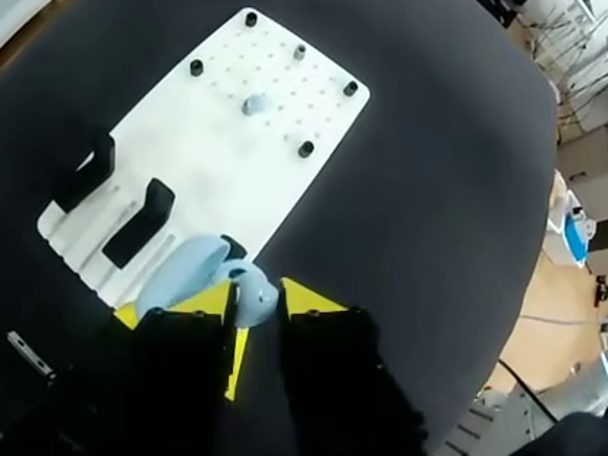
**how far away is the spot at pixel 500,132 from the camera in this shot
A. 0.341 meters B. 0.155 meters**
A

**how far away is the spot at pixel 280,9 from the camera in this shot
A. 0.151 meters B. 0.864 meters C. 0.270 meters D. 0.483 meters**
C

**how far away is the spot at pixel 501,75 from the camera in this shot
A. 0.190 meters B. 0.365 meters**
B

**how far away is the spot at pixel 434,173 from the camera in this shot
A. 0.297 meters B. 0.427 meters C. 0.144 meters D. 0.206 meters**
A

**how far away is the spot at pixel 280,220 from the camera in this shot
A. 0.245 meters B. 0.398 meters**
A

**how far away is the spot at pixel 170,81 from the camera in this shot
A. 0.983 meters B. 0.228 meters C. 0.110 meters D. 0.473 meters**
B

